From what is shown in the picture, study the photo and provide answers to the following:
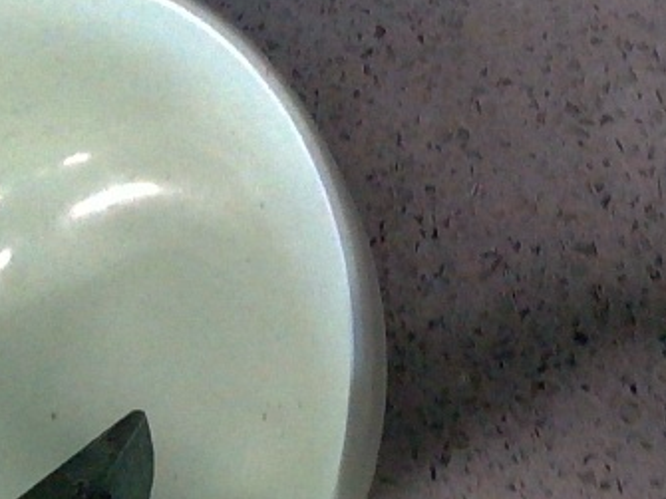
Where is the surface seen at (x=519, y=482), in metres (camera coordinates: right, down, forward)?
(0.033, 0.042, 0.139)

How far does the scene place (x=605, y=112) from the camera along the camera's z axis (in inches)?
5.68

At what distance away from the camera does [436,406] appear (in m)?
0.146

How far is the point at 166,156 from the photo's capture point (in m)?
0.164

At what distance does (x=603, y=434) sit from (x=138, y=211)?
0.103 metres

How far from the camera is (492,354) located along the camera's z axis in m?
0.144

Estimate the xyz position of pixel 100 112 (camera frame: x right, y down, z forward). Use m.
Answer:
(-0.043, -0.026, 0.152)

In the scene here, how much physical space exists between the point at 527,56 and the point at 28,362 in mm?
123

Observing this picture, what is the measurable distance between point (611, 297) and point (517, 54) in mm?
50

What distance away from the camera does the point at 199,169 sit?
16.5 centimetres

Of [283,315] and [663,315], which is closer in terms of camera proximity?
[663,315]

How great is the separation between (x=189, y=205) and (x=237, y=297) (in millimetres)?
23

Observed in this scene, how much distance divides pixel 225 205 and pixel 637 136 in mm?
82

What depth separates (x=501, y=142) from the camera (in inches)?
5.90

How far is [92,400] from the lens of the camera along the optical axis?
172mm

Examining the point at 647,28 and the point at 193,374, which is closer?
the point at 647,28

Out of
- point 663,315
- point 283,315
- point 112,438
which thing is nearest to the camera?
point 112,438

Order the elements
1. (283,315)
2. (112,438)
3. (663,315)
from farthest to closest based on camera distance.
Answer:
(283,315)
(663,315)
(112,438)

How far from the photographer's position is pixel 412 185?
0.507 feet

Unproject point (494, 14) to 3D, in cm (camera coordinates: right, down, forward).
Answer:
(3.2, -4.6, 15.4)

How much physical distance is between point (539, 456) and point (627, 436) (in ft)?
0.051

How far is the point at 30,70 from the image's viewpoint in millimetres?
140

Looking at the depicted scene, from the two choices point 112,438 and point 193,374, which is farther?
point 193,374
